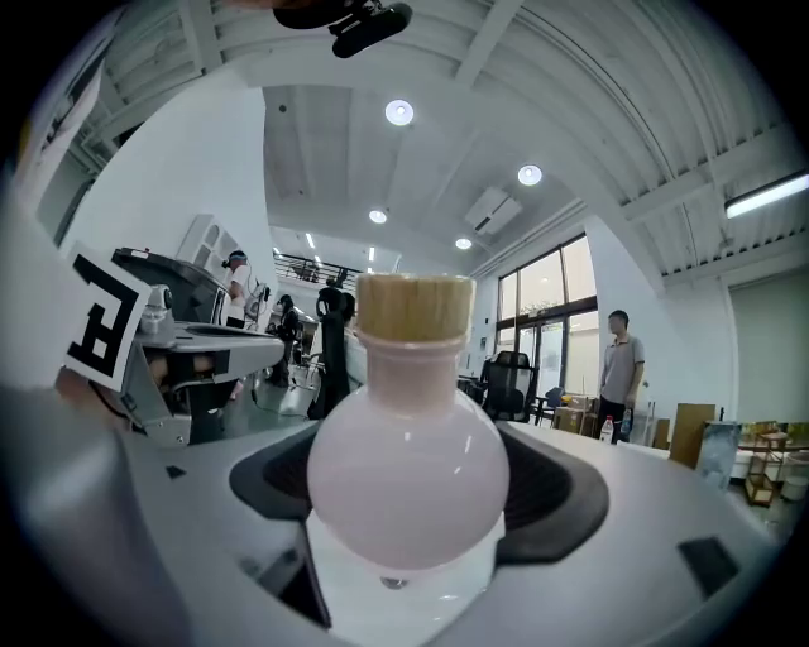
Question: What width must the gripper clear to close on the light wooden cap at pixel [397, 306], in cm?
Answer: 2.1

